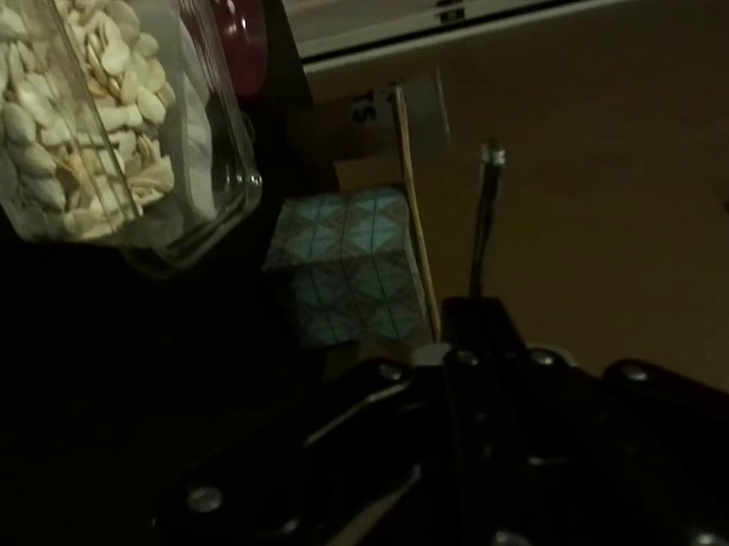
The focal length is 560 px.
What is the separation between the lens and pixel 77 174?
22.6 centimetres

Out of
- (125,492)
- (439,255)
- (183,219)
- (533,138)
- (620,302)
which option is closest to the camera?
(125,492)

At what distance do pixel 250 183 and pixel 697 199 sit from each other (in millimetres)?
647

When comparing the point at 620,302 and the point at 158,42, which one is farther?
the point at 620,302

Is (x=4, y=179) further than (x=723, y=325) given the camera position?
No

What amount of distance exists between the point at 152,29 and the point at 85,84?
0.054 meters

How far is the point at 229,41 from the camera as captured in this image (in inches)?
18.67

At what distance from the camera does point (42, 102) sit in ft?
0.717

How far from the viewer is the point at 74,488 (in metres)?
0.252

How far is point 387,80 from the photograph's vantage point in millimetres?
1262

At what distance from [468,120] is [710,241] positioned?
1.590ft

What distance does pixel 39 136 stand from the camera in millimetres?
215

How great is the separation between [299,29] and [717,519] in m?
1.666

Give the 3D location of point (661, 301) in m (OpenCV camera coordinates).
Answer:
(0.330, 0.032, 0.616)

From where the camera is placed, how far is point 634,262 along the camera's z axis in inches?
26.31

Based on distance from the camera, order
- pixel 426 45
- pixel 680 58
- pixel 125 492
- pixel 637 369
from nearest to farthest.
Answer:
pixel 637 369, pixel 125 492, pixel 680 58, pixel 426 45

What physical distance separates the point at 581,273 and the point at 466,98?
0.546 meters

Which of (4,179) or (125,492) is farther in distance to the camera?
(125,492)

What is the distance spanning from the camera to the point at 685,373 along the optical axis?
21.49 inches

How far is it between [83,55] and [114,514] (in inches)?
8.56

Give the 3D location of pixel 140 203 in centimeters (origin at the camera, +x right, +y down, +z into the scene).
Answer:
(-11.0, -3.4, 27.5)

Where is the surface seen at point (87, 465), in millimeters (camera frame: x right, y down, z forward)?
(-129, 90, 261)

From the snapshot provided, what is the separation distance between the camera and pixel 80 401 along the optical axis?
0.262m
